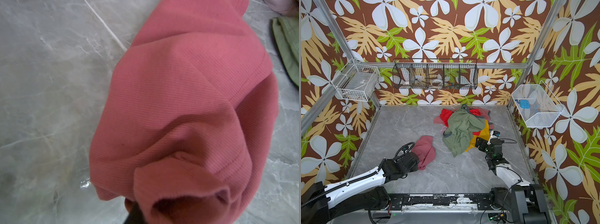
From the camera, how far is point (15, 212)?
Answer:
133 millimeters.
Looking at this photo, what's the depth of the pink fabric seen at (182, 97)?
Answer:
About 93 millimeters.
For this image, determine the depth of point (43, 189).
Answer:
Approximately 138 millimeters.
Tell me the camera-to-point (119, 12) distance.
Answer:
I'd say 164 millimeters.
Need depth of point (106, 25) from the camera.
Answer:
Approximately 161 millimeters.
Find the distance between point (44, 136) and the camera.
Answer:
Around 142 millimeters.
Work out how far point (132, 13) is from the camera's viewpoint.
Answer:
166 millimeters.
